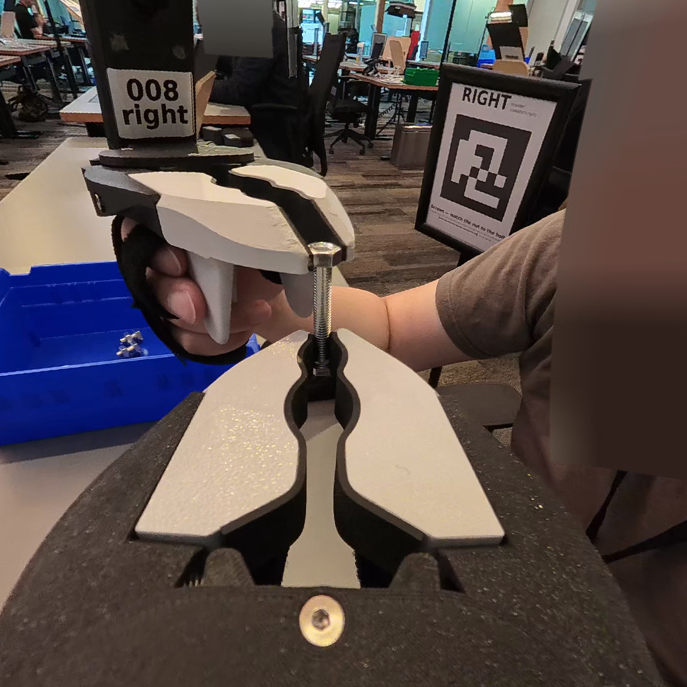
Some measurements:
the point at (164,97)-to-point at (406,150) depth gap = 3.884 m
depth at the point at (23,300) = 0.466 m
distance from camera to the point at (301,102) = 1.871 m
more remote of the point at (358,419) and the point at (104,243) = the point at (104,243)
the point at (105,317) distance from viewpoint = 0.511 m
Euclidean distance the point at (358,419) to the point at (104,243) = 0.919 m
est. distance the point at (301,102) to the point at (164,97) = 1.985 m
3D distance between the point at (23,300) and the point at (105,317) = 0.093 m
